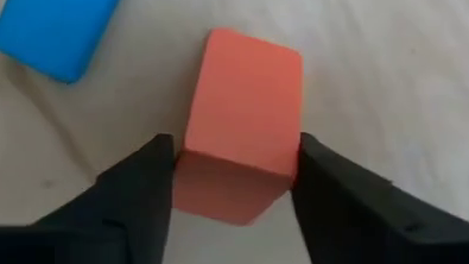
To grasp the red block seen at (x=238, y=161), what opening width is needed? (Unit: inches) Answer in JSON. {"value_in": 1.1}
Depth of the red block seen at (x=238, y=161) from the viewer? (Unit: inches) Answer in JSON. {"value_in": 3.6}
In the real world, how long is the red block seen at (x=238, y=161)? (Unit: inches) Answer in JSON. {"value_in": 2.1}
